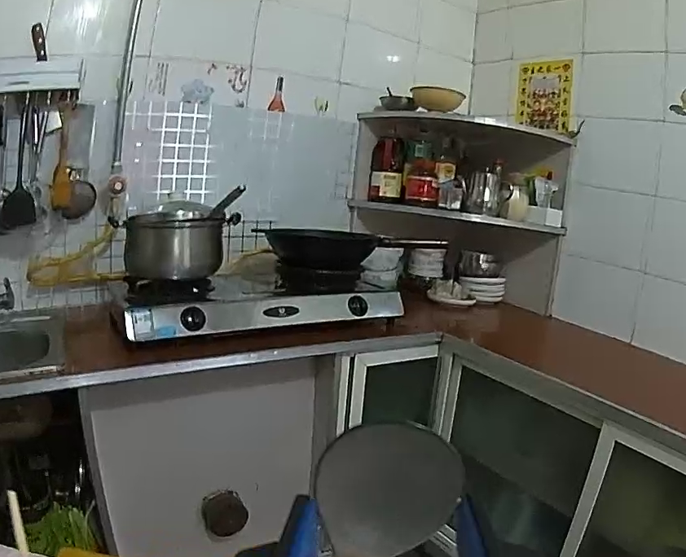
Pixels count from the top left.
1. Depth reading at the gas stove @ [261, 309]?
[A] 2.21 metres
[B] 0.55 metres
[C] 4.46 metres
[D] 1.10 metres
[D] 1.10 metres
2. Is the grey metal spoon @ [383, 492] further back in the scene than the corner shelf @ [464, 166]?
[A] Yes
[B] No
[B] No
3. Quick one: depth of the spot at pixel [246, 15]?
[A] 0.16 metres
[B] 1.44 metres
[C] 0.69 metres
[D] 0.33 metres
[B] 1.44 metres
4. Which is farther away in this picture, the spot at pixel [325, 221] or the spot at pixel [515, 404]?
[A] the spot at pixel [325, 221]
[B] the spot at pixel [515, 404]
[A] the spot at pixel [325, 221]
